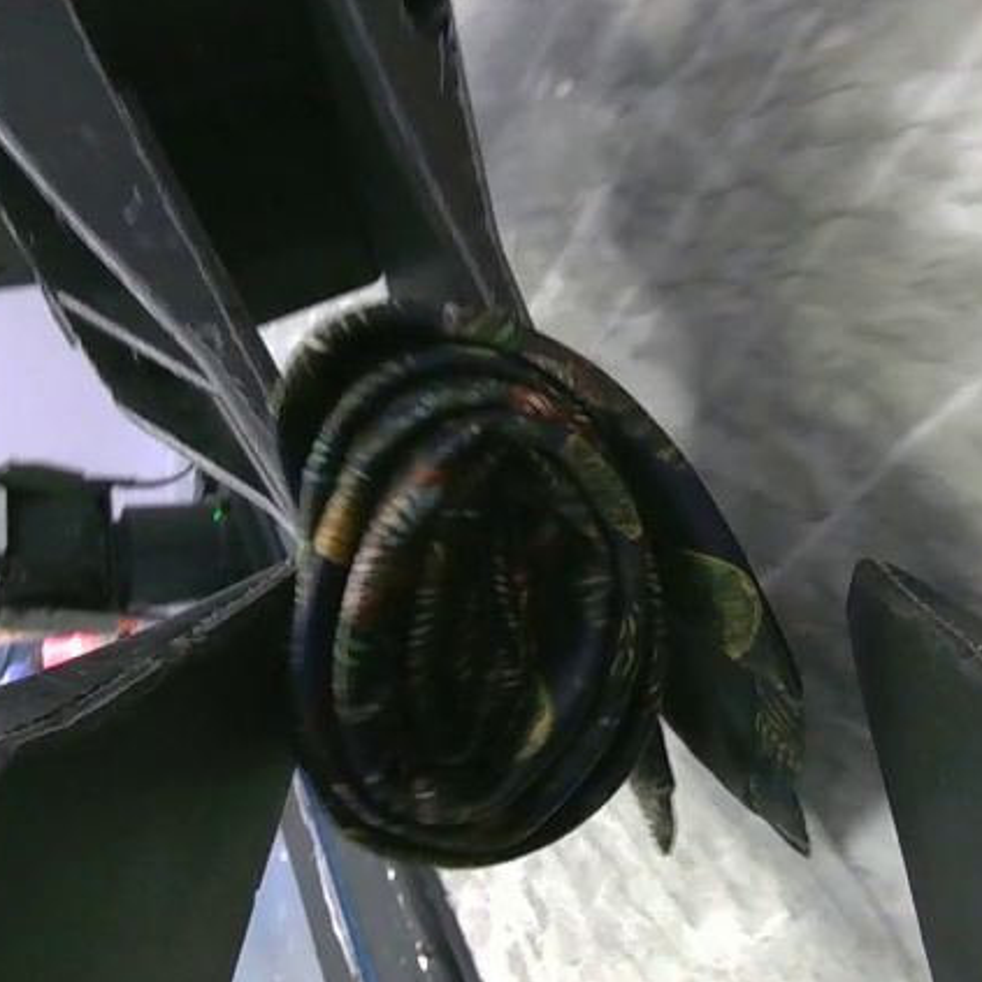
Planning a pinch grasp: is the tight coil at (525, 586) narrower than the 2.6 centimeters finger gap?
Options: No | Yes
No

Let me know the depth of the tight coil at (525, 586).
Options: 30.2 centimeters | 11.6 centimeters | 7.2 centimeters | 18.7 centimeters
11.6 centimeters

